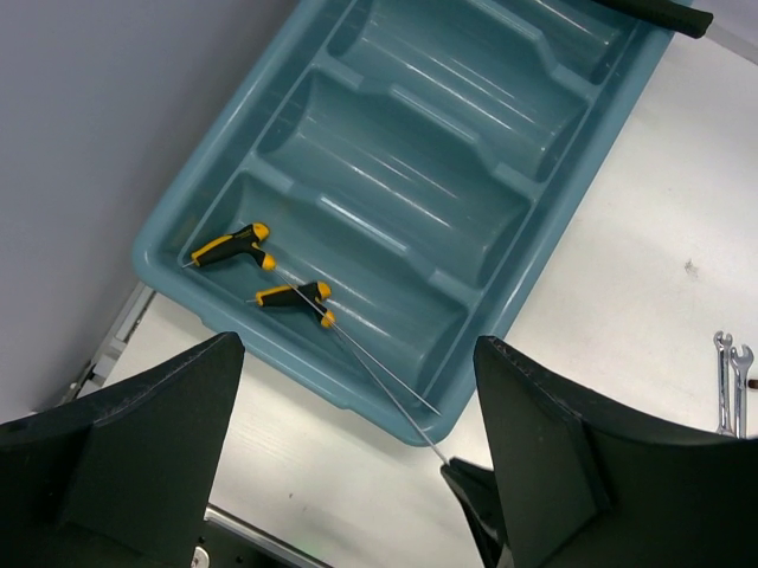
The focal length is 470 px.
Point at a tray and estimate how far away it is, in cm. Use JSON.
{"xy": [417, 144], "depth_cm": 45.1}
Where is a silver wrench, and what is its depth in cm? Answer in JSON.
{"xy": [740, 363], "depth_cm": 48.4}
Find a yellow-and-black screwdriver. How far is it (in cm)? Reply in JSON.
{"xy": [243, 241], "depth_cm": 42.5}
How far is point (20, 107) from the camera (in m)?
0.263
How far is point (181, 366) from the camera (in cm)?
11.1
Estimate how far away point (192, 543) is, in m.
0.113
